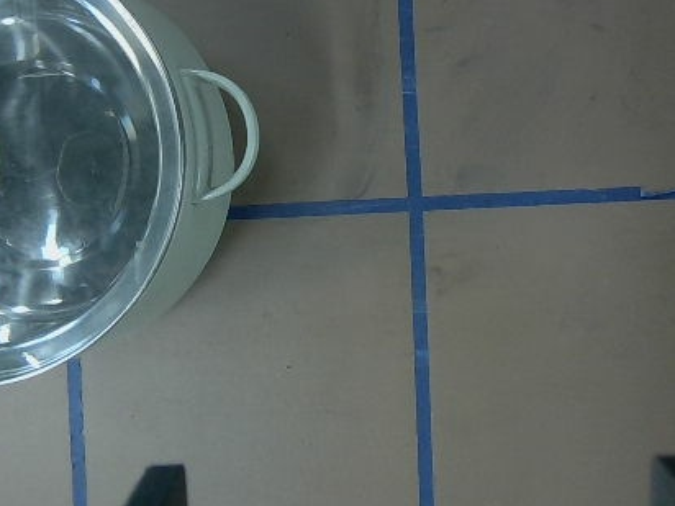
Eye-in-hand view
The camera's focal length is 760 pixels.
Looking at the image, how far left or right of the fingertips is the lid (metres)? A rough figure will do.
left: 0.19 m

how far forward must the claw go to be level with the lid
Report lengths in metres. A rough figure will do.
0.28 m

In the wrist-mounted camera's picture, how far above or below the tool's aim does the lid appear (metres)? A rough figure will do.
up: 0.04 m

